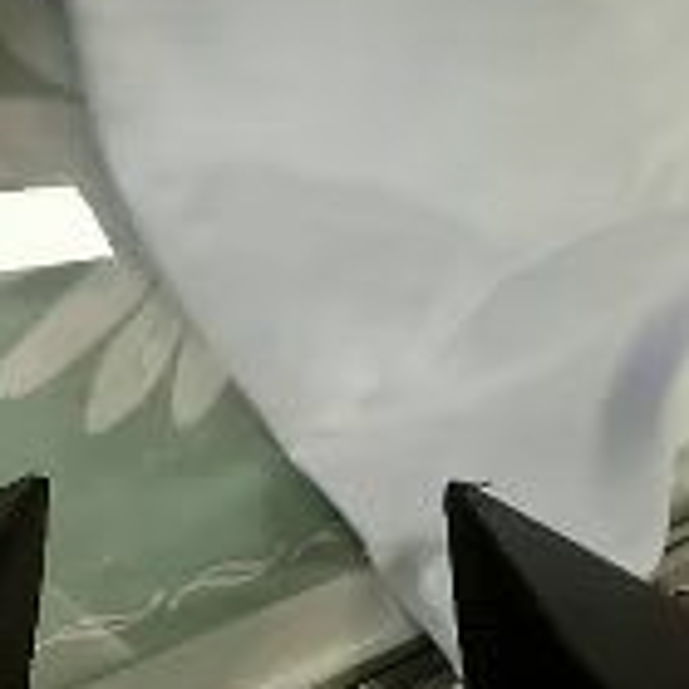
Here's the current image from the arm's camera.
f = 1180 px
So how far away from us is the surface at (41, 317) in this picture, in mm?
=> It's about 191 millimeters away.
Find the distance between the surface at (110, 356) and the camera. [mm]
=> 207 millimeters, roughly.
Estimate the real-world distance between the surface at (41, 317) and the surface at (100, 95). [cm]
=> Around 4.0 centimeters.
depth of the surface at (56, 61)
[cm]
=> Its depth is about 16.5 centimeters.
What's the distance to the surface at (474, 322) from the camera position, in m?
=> Roughly 0.280 meters.
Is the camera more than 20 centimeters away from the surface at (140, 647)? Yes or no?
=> Yes
